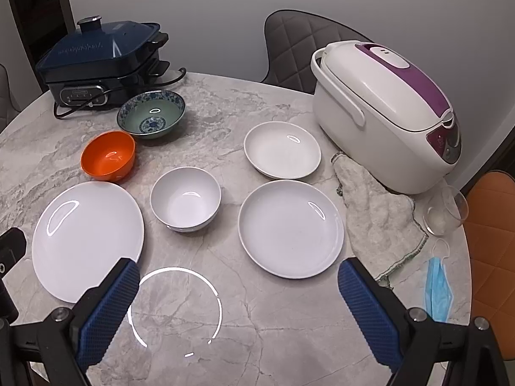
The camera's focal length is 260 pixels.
How far does the white bowl at (186, 195) sit from the green patterned bowl at (148, 115)? A rough figure will do.
Answer:
23 cm.
Can you measure the white oval plate at (92, 226) to the orange bowl at (108, 156)? A rough figure will do.
Answer:
15 cm.
Tell me the distance from the viewpoint to the green patterned bowl at (148, 115). A rough figure will do.
Answer:
54 cm.
Grasp planning: width of the white bowl at (186, 195)? A rough figure will do.
Answer:
11 cm.
